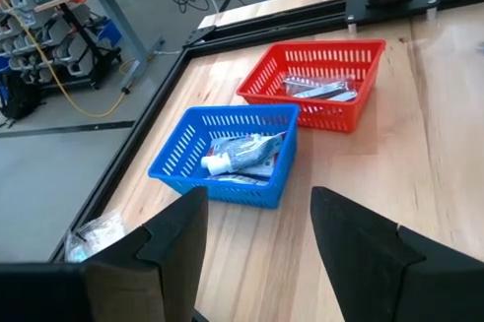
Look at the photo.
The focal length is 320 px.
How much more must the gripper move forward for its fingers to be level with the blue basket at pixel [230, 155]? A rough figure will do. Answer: Close to 25 centimeters.
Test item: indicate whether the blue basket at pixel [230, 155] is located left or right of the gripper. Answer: The answer is left.
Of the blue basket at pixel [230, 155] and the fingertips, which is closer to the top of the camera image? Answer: The blue basket at pixel [230, 155] is nearer the top of the camera image than the fingertips.
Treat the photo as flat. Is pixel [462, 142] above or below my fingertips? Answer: In the photo, pixel [462, 142] is above the fingertips.
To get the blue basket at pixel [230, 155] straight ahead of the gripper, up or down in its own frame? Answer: You'd move down.
